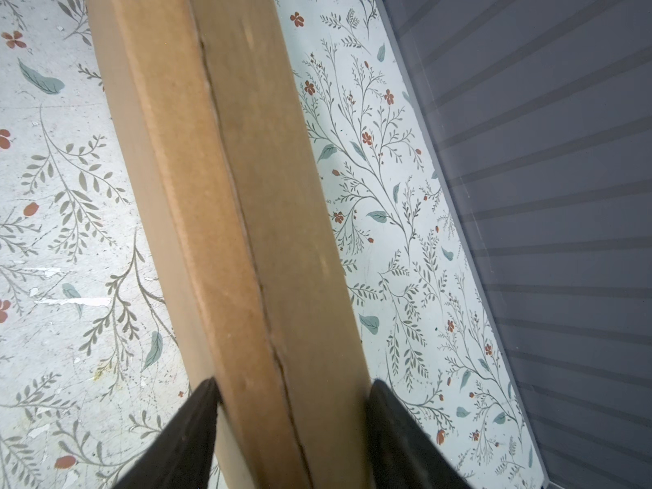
(1) Note to self: check how much farther the spot at pixel column 560, row 329 is from the camera than the spot at pixel column 408, row 340.
A. 1.7 inches
B. 3.1 inches
Solution: B. 3.1 inches
(2) what is distance of the spot at pixel column 301, row 458 to the camera
A. 6.3 inches
B. 4.4 inches
C. 3.1 inches
Solution: C. 3.1 inches
(3) What depth does the camera see the spot at pixel column 62, row 463 at?
A. 4.1 inches
B. 6.4 inches
C. 2.6 inches
D. 1.6 inches
Solution: B. 6.4 inches
